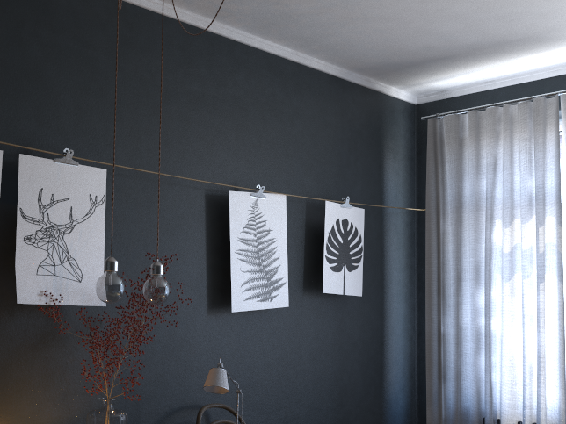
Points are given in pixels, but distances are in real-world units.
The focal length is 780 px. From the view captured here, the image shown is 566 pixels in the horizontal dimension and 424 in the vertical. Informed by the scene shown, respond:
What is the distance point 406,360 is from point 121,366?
8.17ft

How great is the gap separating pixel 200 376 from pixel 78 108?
153 centimetres

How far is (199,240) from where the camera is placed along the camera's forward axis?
417cm

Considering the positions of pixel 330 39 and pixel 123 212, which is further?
pixel 330 39

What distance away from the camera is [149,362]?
385cm

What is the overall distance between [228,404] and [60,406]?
3.53 ft

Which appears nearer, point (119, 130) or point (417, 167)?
point (119, 130)

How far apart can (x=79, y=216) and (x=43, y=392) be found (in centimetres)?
81

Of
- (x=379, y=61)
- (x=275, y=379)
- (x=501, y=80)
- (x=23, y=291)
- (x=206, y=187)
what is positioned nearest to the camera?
(x=23, y=291)

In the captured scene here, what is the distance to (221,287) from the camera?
4.26 metres

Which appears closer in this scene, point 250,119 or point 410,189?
point 250,119

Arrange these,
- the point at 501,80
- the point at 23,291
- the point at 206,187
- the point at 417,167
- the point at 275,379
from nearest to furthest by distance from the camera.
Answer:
the point at 23,291, the point at 206,187, the point at 275,379, the point at 501,80, the point at 417,167

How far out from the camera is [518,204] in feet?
16.8

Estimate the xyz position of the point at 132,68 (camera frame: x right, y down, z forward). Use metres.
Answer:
(-0.76, -0.72, 3.92)

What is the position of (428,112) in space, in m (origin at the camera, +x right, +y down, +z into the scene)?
(1.05, -0.72, 5.80)

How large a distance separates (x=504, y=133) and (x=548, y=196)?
0.50m

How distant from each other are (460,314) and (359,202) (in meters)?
1.01

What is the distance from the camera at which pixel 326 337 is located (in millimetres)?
4906

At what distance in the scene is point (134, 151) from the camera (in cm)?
389

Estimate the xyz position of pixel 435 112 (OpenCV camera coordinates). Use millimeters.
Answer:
(1094, -712, 5760)

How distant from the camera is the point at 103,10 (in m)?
3.82

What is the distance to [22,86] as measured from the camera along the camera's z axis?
344 centimetres

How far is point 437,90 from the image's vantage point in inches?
225
